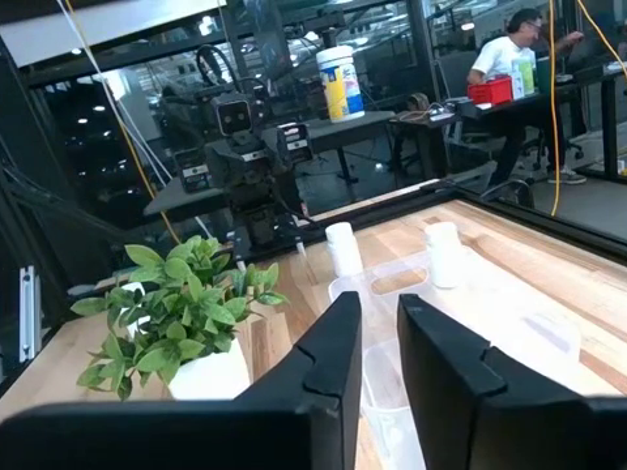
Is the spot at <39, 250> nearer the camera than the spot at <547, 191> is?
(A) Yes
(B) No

A

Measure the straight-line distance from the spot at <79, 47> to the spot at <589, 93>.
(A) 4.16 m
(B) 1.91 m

A

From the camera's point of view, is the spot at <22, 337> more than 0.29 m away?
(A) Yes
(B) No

A

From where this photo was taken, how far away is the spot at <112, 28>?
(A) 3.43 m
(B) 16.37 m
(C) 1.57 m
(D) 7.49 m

A

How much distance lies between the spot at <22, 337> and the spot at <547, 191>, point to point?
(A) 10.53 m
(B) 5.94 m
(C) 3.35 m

C

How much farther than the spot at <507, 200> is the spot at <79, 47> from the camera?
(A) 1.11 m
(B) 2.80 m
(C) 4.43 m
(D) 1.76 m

B

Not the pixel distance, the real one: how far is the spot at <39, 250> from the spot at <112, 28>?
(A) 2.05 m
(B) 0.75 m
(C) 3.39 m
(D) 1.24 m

C

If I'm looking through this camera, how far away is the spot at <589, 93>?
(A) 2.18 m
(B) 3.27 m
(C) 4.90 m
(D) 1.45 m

B

